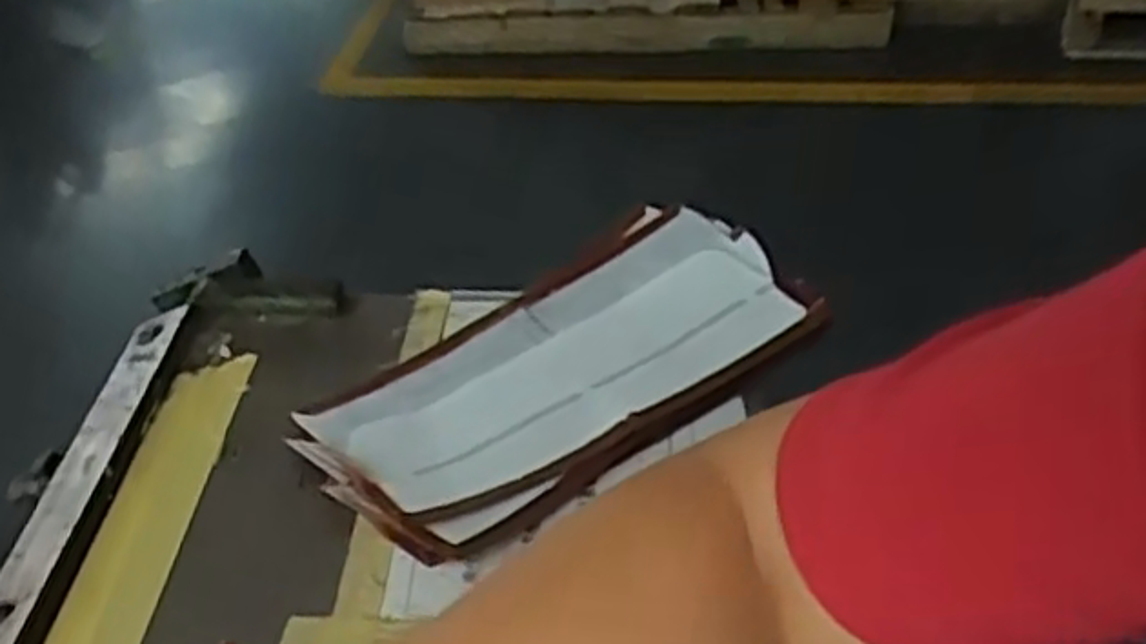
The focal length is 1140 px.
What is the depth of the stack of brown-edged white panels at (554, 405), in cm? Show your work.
Opposite edges: (334, 498), (765, 246)
True size ≈ 22.3 cm
Size in the image = sqrt((765 - 334)^2 + (498 - 246)^2) = 499 px
Depth = focal length * true size / size in the image = 1140 * 22.3 / 499 = 50.9 cm
